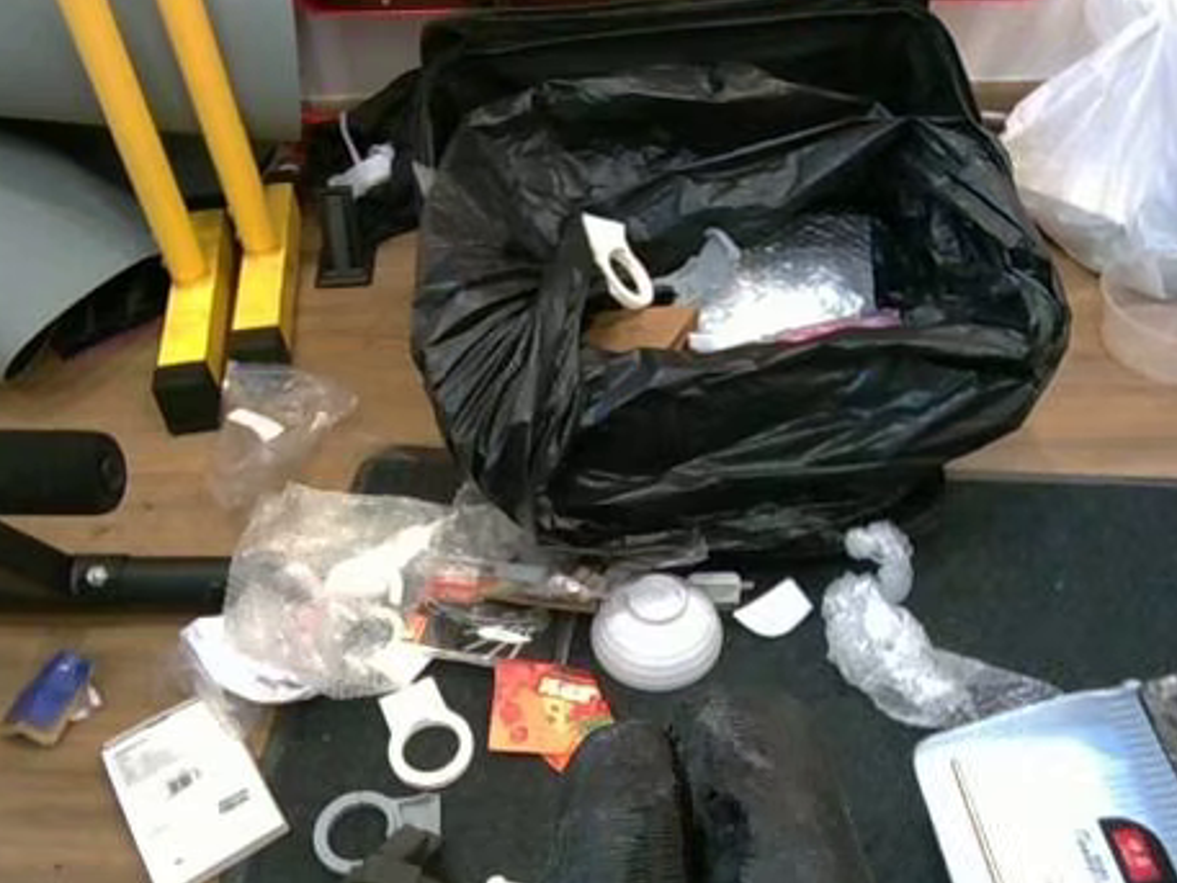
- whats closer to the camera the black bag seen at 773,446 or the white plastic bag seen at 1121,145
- The black bag
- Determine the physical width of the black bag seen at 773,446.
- 488 mm
